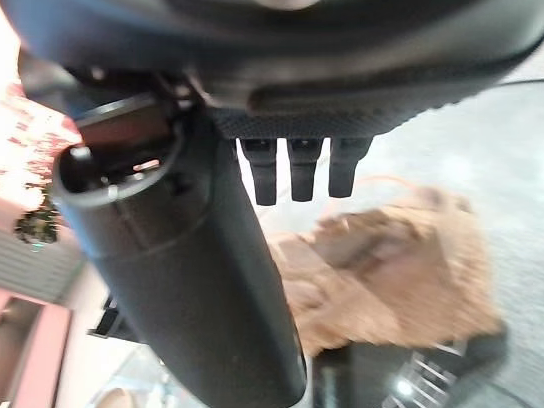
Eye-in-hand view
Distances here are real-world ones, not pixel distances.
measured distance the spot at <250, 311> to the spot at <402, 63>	6.2 cm
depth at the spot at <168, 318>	6.9 cm
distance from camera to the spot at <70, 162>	6.3 cm
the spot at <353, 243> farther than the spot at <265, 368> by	11.0 cm
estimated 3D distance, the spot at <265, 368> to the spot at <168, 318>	3.4 cm
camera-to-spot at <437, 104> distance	6.1 cm
